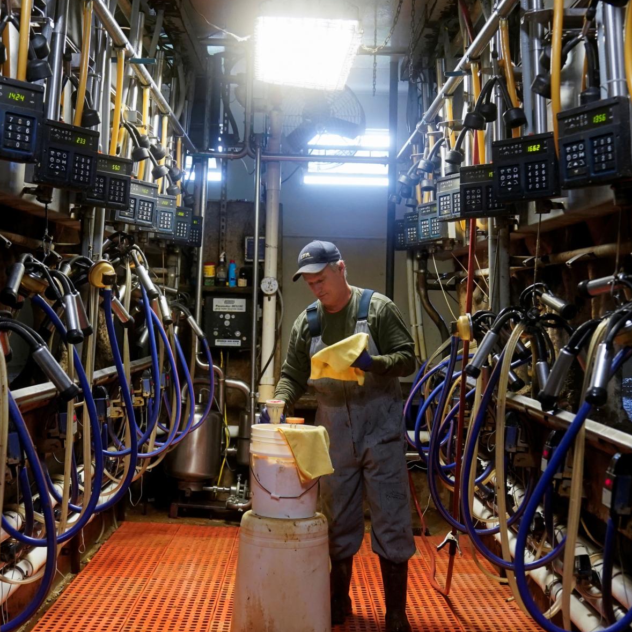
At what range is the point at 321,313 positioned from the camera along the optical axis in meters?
3.11

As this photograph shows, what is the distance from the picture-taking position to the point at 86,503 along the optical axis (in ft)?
8.92

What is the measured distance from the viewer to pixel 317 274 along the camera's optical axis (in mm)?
2879

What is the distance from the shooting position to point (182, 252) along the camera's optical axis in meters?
6.00

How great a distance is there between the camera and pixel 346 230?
650cm

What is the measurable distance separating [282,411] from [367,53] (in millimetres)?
3708

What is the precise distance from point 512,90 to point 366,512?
3.40 m

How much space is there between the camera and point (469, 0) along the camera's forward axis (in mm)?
4517

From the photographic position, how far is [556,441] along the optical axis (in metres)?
2.31

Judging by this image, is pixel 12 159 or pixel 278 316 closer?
pixel 12 159

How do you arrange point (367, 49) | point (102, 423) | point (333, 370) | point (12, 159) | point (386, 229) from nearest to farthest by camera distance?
point (12, 159)
point (333, 370)
point (102, 423)
point (367, 49)
point (386, 229)

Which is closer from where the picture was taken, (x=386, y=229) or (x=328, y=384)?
(x=328, y=384)

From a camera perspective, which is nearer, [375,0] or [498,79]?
[498,79]

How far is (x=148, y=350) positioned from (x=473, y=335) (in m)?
2.89

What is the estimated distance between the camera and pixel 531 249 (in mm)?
3641

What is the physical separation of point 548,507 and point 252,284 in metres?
3.83

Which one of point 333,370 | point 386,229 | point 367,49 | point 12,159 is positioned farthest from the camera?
point 386,229

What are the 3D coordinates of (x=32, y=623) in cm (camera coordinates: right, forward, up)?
(-124, 298, -135)

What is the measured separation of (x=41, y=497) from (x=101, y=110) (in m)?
2.19

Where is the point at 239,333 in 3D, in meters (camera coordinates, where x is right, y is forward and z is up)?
(-0.66, 5.84, -0.16)

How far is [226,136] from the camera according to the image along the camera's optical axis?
20.4 feet

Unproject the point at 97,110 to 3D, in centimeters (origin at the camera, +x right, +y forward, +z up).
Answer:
(-111, 344, 104)

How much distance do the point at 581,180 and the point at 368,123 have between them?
517cm
